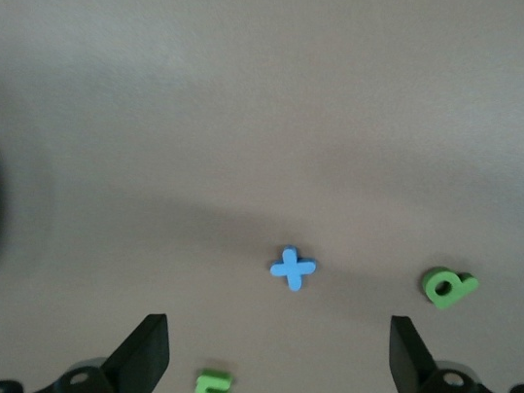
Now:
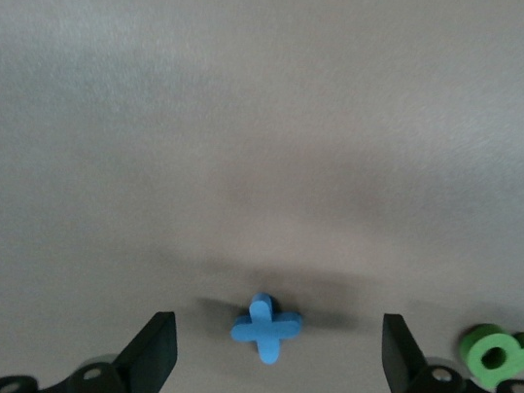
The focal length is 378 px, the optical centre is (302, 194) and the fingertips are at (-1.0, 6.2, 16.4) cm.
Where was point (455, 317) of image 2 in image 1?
[418, 261]
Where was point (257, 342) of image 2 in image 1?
[287, 277]
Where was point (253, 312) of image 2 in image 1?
[284, 257]
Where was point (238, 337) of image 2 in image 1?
[275, 273]
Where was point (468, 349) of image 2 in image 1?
[426, 282]
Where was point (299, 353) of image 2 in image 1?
[315, 283]
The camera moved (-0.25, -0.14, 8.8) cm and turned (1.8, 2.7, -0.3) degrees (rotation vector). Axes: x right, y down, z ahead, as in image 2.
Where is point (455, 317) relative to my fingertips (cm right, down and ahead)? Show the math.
In image 1: (418, 261)
Lens distortion: small
With the camera's turn undone = (418, 261) rotated by (-1.8, -2.7, 0.3) degrees = (399, 273)
Parallax in x = 399 − 455 = -56 px
Pixels from centre = 399 − 302 = 97 px
Depth = (focal length × move right − pixels from centre × move ahead) ÷ parallax = (378 × (-0.25) − 97 × 8.8) ÷ (-56) = (-94.5 − 853.6) ÷ (-56) = -948.1 ÷ (-56) = 16.9 cm
Right of the camera = (x − centre x) × depth ÷ focal length = (455 − 302) × 16.9 ÷ 378 = 6.8 cm
Down from the camera = (y − centre y) × depth ÷ focal length = (317 − 194) × 16.9 ÷ 378 = 5.5 cm
From the fingertips = (right, down, depth) − fingertips = (6.8, 5.5, 16.9) − (-1.0, 6.2, 16.4) = (7.8, -0.7, 0.5) cm
Between the fingers? no
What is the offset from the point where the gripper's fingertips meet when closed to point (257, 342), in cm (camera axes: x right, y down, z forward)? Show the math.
In image 1: (287, 277)
Lens distortion: small
With the camera's turn undone = (287, 277) rotated by (-1.8, -2.7, 0.3) degrees = (268, 290)
Parallax in y = 290 − 342 = -52 px
Pixels from centre = 290 − 194 = 96 px
Depth = (focal length × move down − pixels from centre × move ahead) ÷ parallax = (378 × (-0.14) − 96 × 8.8) ÷ (-52) = (-52.92 − 844.8) ÷ (-52) = -897.72 ÷ (-52) = 17.3 cm
Right of the camera = (x − centre x) × depth ÷ focal length = (257 − 302) × 17.3 ÷ 378 = -2.1 cm
Down from the camera = (y − centre y) × depth ÷ focal length = (342 − 194) × 17.3 ÷ 378 = 6.8 cm
From the fingertips = (right, down, depth) − fingertips = (-2.1, 6.8, 17.3) − (-1.0, 6.2, 16.4) = (-1.1, 0.6, 0.9) cm
Between the fingers? maybe
